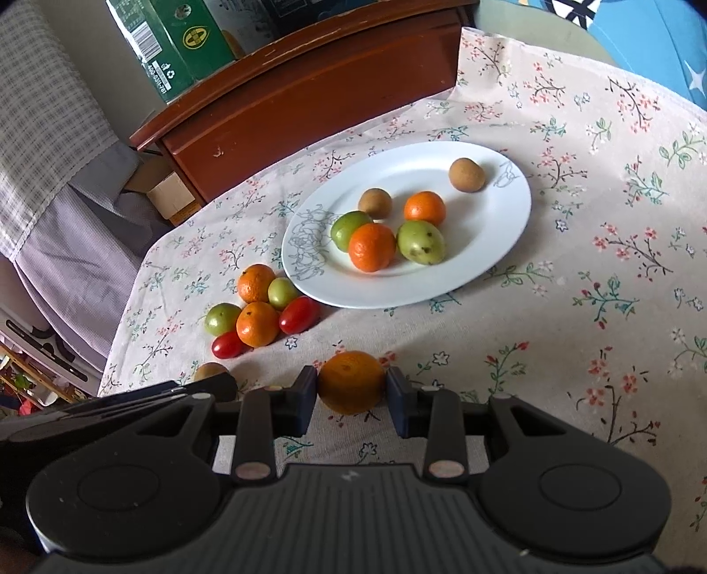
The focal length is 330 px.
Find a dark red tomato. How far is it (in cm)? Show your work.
Position in the image: (303, 311)
Edge pixels: (283, 332), (315, 300)
Size in the image = sqrt((315 - 283)^2 + (332 - 300)^2) = 45 px
Actual size: about 3.0 cm
Distance = focal length * actual size / size in the image = 330 * 3.0 / 45 = 22.0 cm
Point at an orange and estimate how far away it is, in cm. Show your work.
Position in the image: (352, 379)
Edge pixels: (351, 351), (351, 414)
Size in the image = 414 - 351 = 63 px
Actual size: about 2.8 cm
Distance = focal length * actual size / size in the image = 330 * 2.8 / 63 = 14.7 cm
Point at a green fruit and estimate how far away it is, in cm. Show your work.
Position in the image: (347, 224)
Edge pixels: (335, 244), (362, 211)
Size in the image = sqrt((362 - 335)^2 + (244 - 211)^2) = 43 px
Actual size: about 3.1 cm
Distance = focal length * actual size / size in the image = 330 * 3.1 / 43 = 23.8 cm
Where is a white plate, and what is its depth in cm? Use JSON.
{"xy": [484, 224], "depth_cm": 21.1}
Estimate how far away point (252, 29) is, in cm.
37.6
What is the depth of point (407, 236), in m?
0.202
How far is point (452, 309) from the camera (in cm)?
18.8
